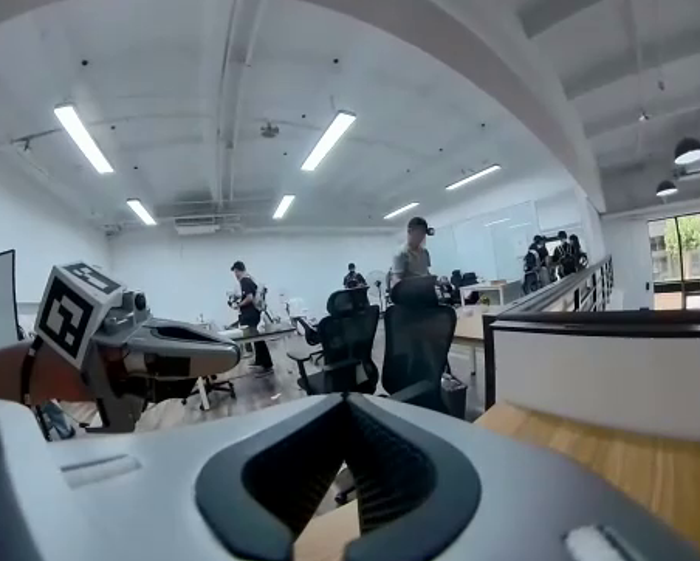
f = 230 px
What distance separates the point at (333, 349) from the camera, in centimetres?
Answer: 151.1 centimetres
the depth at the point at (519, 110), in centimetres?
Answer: 117.5 centimetres
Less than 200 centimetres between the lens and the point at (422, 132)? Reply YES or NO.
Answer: NO
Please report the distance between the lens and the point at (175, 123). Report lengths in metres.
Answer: 2.299 metres
